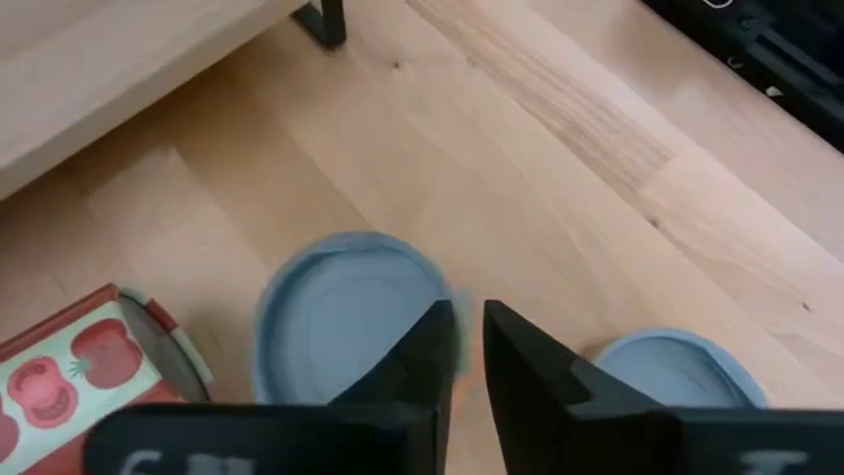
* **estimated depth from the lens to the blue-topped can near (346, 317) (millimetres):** 139
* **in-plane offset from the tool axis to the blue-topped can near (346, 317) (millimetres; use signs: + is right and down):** [-36, 15]
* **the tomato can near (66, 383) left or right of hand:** left
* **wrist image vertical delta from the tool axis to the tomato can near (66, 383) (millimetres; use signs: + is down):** 22
